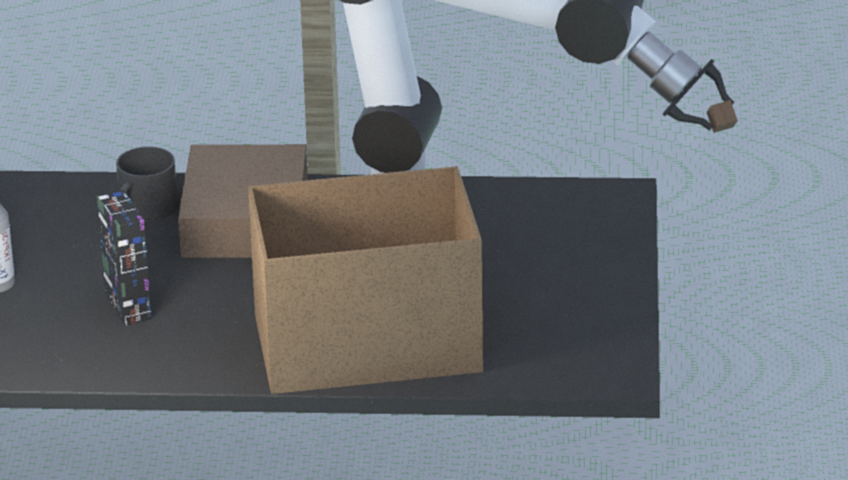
Depth to pixel (3, 263), please. Answer: About 15.5 feet.
How far off is the box at (226, 195) from whoever took this picture? Answer: 15.8 feet or so.
Which of these two is further from the camera: pixel (291, 322), pixel (262, 431)? Answer: It's pixel (262, 431).
Under 8.6 feet from the camera, the block at (722, 116)? Answer: no
